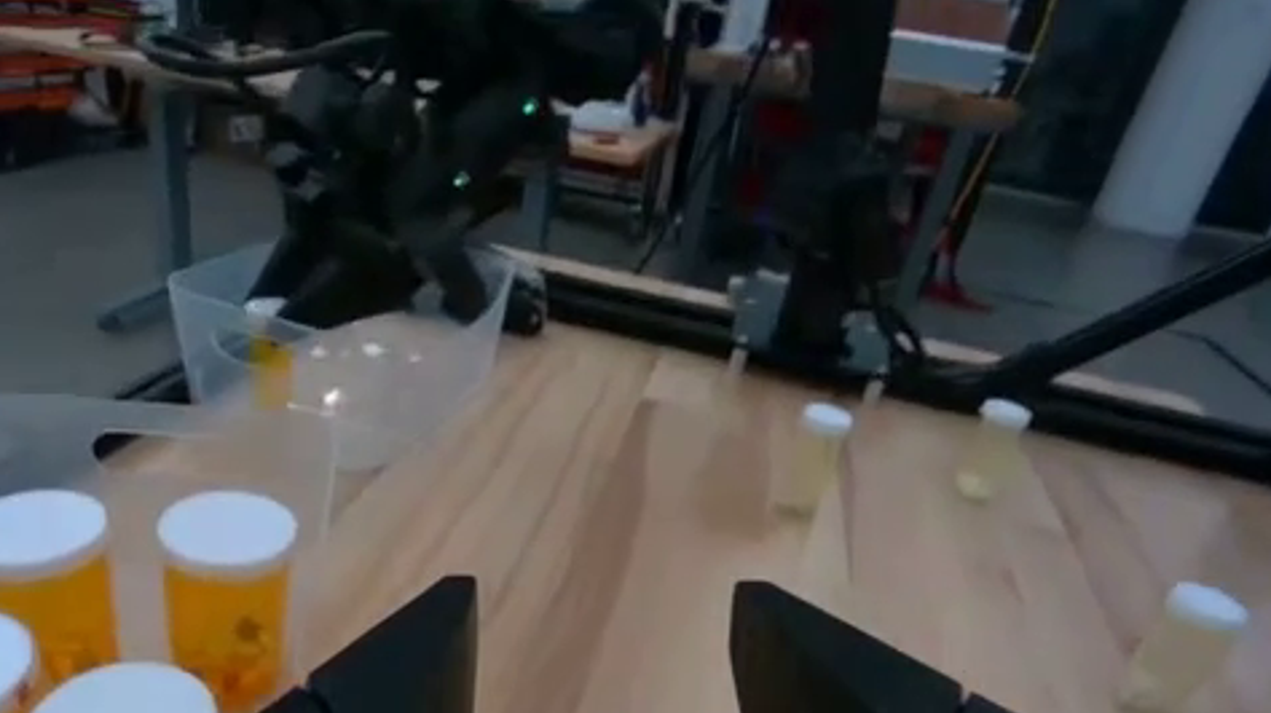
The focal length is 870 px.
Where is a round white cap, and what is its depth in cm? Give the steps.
Pixel: (226, 532)
Edge pixels: (159, 533), (296, 533)
Size in the image = 296 - 159 = 137 px
Physical size: about 4.4 cm
Distance = focal length * physical size / size in the image = 870 * 4.4 / 137 = 27.9 cm
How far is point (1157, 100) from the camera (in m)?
4.564
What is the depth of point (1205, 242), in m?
4.898
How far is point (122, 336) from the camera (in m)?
2.703
